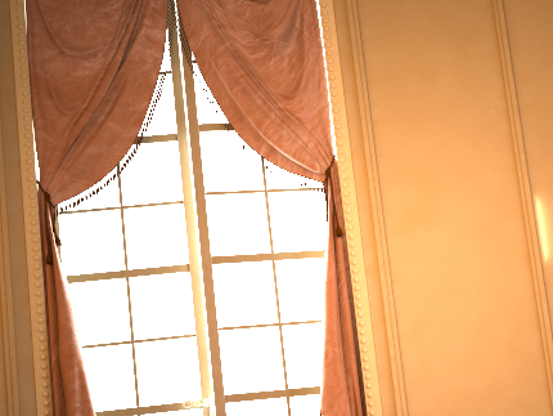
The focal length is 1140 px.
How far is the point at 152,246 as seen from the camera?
5276 mm

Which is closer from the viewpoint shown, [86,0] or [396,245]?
[396,245]

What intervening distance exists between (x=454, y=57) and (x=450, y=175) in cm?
54

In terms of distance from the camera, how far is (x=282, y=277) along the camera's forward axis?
17.0 feet

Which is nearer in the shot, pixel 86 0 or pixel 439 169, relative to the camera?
pixel 439 169

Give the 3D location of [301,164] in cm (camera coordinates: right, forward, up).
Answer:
(11, 510, 19)

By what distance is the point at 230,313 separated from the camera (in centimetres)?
510

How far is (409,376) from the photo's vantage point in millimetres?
4809

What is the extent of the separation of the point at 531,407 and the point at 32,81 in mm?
2586

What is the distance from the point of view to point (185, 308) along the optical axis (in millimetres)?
5202

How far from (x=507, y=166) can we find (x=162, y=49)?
5.44 feet

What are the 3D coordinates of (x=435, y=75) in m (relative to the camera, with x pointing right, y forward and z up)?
(0.71, 5.07, 0.59)

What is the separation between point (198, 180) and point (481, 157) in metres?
1.28

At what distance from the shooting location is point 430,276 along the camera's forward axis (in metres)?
4.88

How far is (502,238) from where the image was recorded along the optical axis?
481cm

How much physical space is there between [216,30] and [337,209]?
1.01 m

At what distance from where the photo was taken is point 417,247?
4924 millimetres

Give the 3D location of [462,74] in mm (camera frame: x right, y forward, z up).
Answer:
(821, 5028, 590)

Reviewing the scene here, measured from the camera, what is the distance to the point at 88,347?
5.15m

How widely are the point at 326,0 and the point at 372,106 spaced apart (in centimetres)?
55
